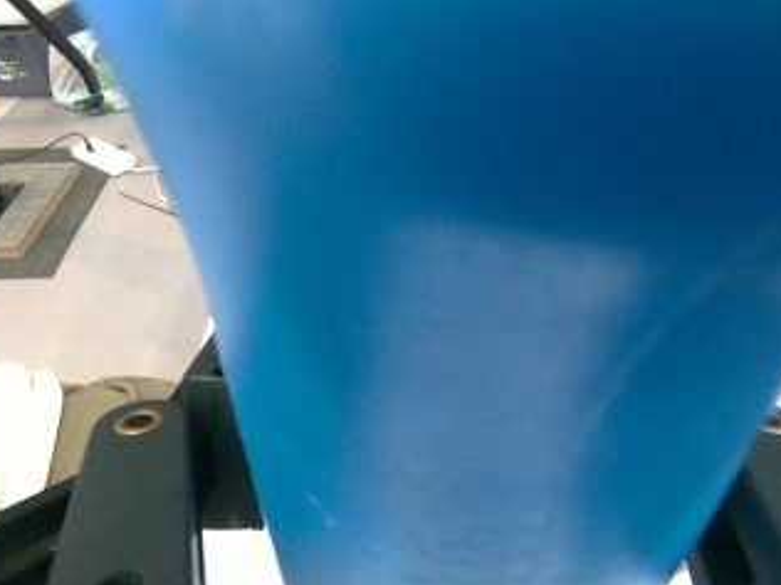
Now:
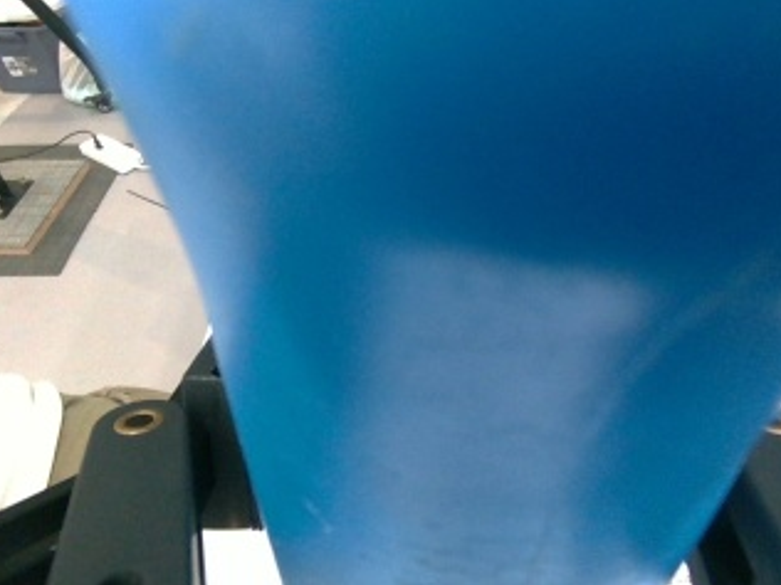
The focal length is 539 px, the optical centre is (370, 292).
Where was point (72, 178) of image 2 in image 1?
[64, 181]
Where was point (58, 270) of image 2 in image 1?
[50, 272]
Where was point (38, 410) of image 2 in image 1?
[39, 398]
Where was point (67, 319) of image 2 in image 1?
[61, 321]
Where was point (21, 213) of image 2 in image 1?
[12, 216]
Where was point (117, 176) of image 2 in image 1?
[109, 178]
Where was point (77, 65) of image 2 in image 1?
[68, 68]
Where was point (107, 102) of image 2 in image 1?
[98, 105]
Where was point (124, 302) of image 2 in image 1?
[119, 303]
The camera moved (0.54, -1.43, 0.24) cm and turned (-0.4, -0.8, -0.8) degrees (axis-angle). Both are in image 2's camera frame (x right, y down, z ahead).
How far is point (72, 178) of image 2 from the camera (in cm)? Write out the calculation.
Match in image 1: (64, 181)
Lens distortion: small
Without the rotation = (64, 181) rotated by (0.4, 0.8, 0.8) degrees = (75, 174)
Disparity in y = 174 − 178 = -4 px, too small to triangulate
Depth by eye ≈ 150.9 cm
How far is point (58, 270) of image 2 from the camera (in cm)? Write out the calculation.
Match in image 1: (50, 272)
Lens distortion: small
Without the rotation = (50, 272) rotated by (0.4, 0.8, 0.8) degrees = (60, 264)
Disparity in y = 264 − 270 = -6 px, too small to triangulate
Depth by eye ≈ 128.0 cm
